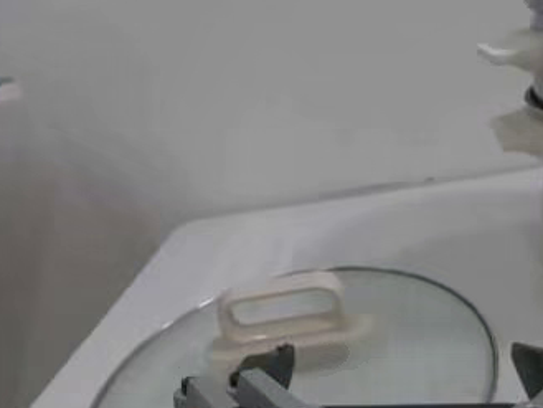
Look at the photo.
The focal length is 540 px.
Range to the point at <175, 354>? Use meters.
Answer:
Maybe 0.45 m.
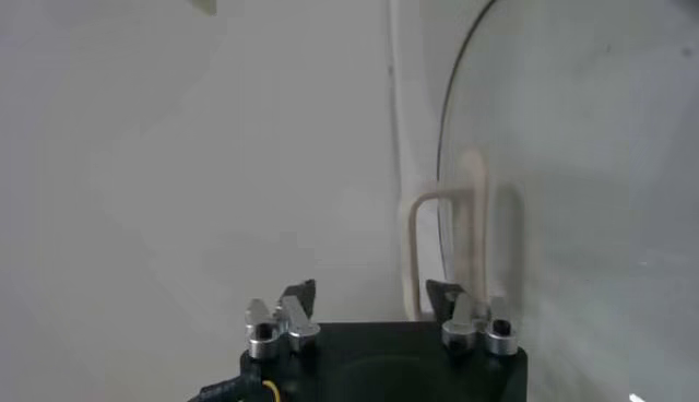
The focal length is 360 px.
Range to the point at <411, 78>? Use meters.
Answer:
Maybe 0.43 m.
